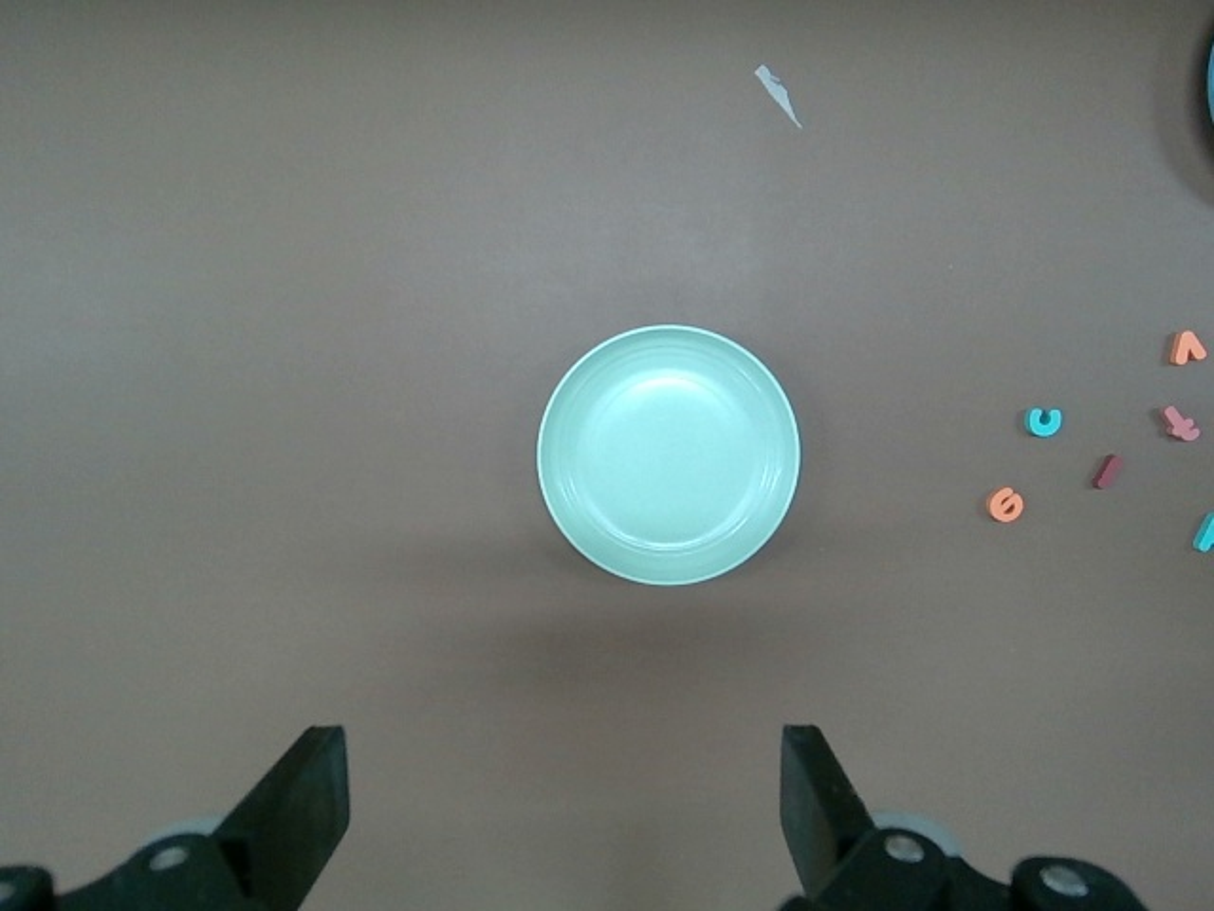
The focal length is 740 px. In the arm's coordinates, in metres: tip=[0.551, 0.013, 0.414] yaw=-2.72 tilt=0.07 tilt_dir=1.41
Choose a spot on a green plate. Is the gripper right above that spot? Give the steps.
Green plate: at (668, 454)
Going straight down, the gripper lands at: (619, 468)
Error right in the image ≈ 0.038 m
Error up in the image ≈ 0.009 m
Image right, in the arm's axes = (cos(yaw), sin(yaw)) = (cos(-2.72), sin(-2.72)) = (-0.912, -0.409)
Image up, in the arm's axes = (-sin(yaw), cos(yaw)) = (0.409, -0.912)
Move = error right · image right + error up · image up = 0.038 · (-0.912, -0.409) + 0.009 · (0.409, -0.912) = (-0.031, -0.024) m
Target = tip + move = (0.551, 0.013) + (-0.031, -0.024) = (0.520, -0.011) m
Distance to move = √((-0.031)² + (-0.024)²) = 0.039 m
Lined up (within 0.02 m)? 0.039 ≥ 0.02, so no
